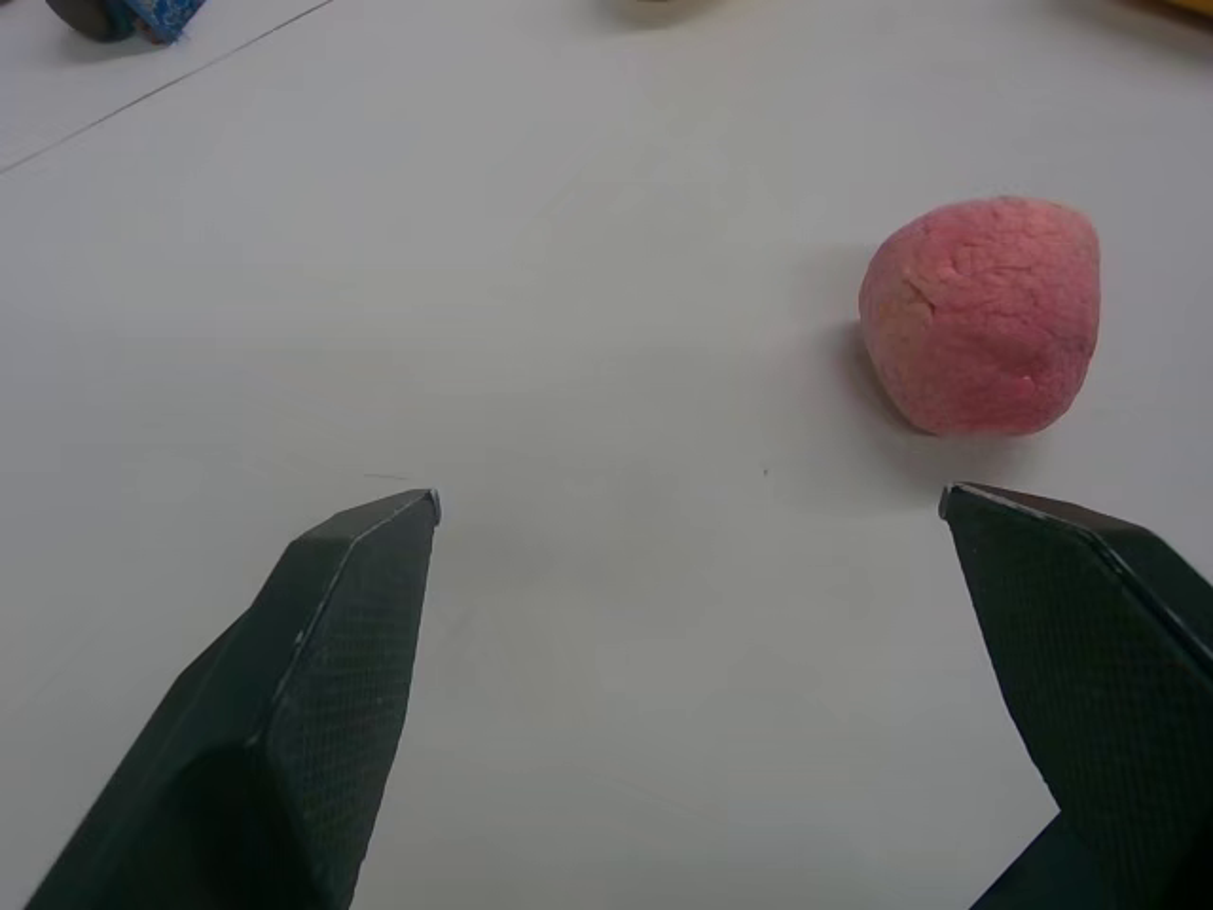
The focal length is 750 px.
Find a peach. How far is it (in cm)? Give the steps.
Position in the image: (984, 315)
Opposite edges: (979, 201), (979, 433)
Apparent size = 433 - 201 = 232 px
True size ≈ 5.9 cm
Distance = focal length * true size / apparent size = 750 * 5.9 / 232 = 19.1 cm
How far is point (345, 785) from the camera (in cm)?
6.7
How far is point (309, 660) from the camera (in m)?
0.062
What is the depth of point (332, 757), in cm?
6.4
